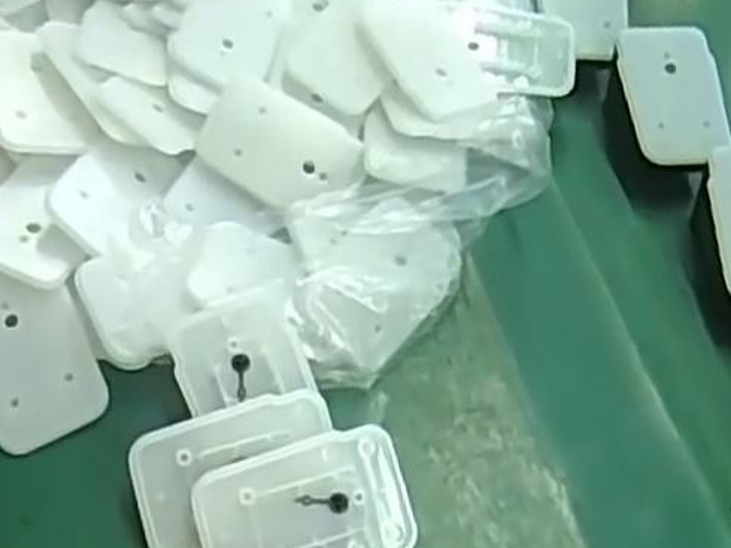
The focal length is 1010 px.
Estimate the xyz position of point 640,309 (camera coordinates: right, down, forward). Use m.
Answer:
(0.111, 0.014, 0.419)

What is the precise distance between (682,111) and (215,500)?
0.854 ft

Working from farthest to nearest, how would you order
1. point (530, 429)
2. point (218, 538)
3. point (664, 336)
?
point (664, 336)
point (530, 429)
point (218, 538)

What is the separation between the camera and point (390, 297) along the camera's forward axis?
1.254 ft

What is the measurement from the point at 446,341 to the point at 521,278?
0.156 feet

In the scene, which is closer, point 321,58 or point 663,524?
point 663,524

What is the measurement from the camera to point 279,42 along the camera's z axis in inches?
16.88

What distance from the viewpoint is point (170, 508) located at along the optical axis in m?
0.335

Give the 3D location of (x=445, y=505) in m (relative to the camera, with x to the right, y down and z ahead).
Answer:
(0.027, 0.079, 0.353)

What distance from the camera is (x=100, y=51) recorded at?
40.8 centimetres

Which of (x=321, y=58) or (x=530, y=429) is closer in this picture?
(x=530, y=429)

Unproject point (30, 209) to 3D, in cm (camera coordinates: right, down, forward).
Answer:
(-12.7, -2.4, 37.6)

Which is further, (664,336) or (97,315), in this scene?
(664,336)

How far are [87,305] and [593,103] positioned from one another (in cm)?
26.0

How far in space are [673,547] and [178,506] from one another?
0.164 meters

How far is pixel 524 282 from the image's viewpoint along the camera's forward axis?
41.7cm

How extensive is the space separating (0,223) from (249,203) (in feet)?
0.320

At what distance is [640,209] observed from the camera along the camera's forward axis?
0.442 meters

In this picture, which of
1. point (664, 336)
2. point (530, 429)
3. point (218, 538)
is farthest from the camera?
point (664, 336)

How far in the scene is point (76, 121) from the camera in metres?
0.392

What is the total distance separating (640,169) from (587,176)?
24 millimetres

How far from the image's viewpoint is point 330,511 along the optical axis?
337mm

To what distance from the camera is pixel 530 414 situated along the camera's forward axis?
37.4 cm
